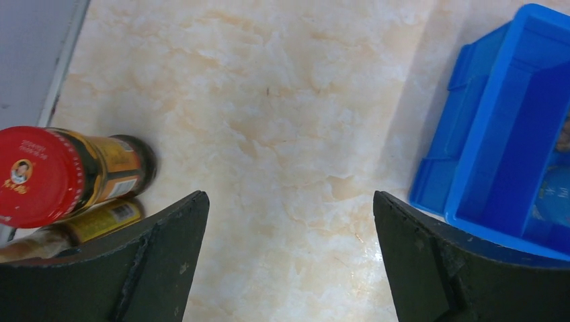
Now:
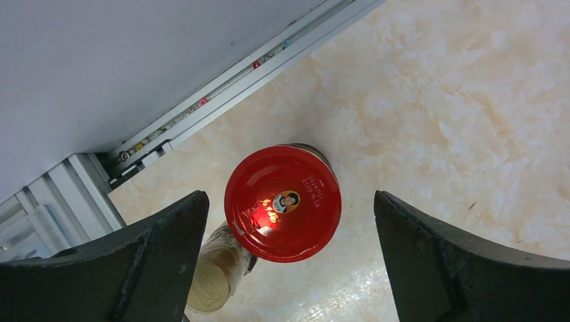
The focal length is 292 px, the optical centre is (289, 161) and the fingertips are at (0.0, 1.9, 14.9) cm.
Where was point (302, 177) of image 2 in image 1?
[17, 146]
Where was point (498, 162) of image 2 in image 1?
[259, 47]
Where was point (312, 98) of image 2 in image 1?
[96, 102]
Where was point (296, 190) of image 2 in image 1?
[20, 157]
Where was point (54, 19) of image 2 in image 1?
out of view
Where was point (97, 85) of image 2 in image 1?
out of view
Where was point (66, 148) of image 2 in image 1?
out of view
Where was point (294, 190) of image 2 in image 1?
[19, 159]
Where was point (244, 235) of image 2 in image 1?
[11, 219]
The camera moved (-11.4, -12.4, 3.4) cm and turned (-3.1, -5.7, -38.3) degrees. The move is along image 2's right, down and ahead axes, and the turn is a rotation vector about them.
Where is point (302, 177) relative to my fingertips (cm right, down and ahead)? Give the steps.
In image 1: (17, 146)
Lens distortion: small
Corrected for the turn = (17, 146) rotated by (3.1, 5.7, 38.3) degrees = (128, -15)
Shift in y = -15 - 177 = -192 px
Pixels from centre = -15 - 161 = -176 px
Depth = (focal length * move down - pixels from centre * move ahead) / shift = (292 * (-12.4) - (-176) * 3.4) / (-192) = (-3620.8 - (-598.4)) / (-192) = -3022.4 / (-192) = 15.7 cm
Right of the camera = (x - centre x) * depth / focal length = (302 - 289) * 15.7 / 292 = 0.7 cm
Down from the camera = (y - centre y) * depth / focal length = (177 - 161) * 15.7 / 292 = 0.9 cm
From the fingertips = (right, down, depth) - fingertips = (0.7, 0.9, 15.7) - (0.0, 1.9, 14.9) = (0.7, -1.0, 0.8) cm
If I closed now, would that point be between the fingertips? maybe
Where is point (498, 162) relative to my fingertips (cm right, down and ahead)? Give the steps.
In image 1: (259, 47)
Lens distortion: small
Corrected for the turn = (259, 47) rotated by (3.1, 5.7, 38.3) degrees = (370, 44)
Shift in x = 370 - 498 = -128 px
Pixels from centre = 370 - 289 = 81 px
Depth = (focal length * move right - pixels from centre * move ahead) / shift = (292 * (-11.4) - 81 * 3.4) / (-128) = (-3328.8 - 275.4) / (-128) = -3604.2 / (-128) = 28.2 cm
Right of the camera ≈ 20.5 cm
Down from the camera ≈ 0.1 cm
From the fingertips = (right, down, depth) - fingertips = (20.5, 0.1, 28.2) - (0.0, 1.9, 14.9) = (20.5, -1.8, 13.3) cm
If I closed now, would that point be between the fingertips? no
